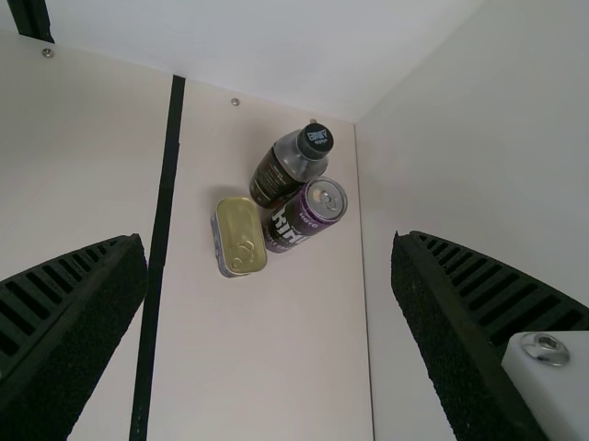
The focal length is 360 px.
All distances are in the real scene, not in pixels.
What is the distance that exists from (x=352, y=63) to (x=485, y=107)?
0.210 meters

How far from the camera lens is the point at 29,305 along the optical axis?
79 mm

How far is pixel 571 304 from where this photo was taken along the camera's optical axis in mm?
73

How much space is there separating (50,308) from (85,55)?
54.5cm

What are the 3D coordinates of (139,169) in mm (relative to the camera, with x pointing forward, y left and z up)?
(481, 208, 68)

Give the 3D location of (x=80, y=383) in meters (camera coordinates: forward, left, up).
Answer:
(0.077, 0.046, -0.035)

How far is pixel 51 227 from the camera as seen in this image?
1.370 feet

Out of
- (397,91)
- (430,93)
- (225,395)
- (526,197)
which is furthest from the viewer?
(397,91)

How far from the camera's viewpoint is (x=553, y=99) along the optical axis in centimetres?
33.7

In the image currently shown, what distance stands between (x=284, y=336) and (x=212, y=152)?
28.5 cm

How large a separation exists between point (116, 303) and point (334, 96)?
567mm

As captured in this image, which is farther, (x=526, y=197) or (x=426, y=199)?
(x=426, y=199)

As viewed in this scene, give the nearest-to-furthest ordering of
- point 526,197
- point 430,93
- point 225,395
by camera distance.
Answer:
point 526,197 < point 225,395 < point 430,93

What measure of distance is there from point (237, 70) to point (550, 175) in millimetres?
427

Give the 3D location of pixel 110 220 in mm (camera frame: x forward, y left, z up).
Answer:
(447, 229, 0)

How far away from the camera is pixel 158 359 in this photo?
0.421m

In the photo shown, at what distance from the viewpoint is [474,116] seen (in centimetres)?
42.1

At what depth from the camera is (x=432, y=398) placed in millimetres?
426

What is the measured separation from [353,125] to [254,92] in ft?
0.645

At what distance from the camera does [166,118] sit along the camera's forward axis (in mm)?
519

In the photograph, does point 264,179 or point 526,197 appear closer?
point 526,197

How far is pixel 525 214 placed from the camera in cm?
34.9

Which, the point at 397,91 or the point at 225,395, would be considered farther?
the point at 397,91
